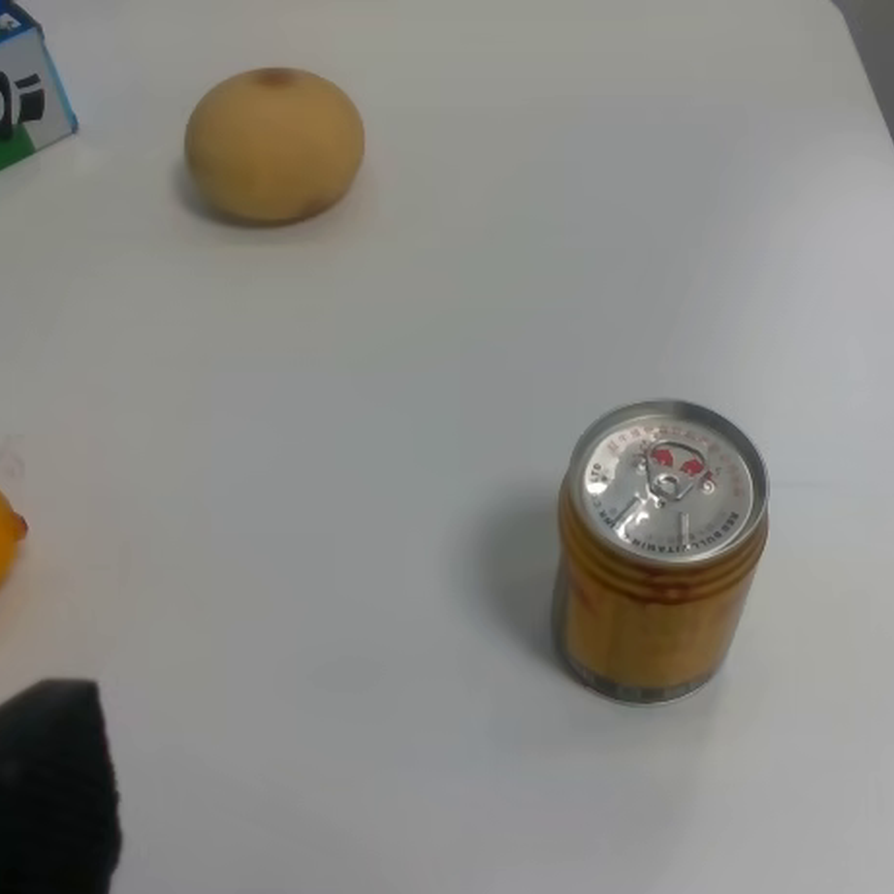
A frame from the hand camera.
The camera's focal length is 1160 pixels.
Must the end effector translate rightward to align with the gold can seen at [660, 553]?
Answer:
yep
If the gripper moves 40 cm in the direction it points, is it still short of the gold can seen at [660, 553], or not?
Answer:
nope
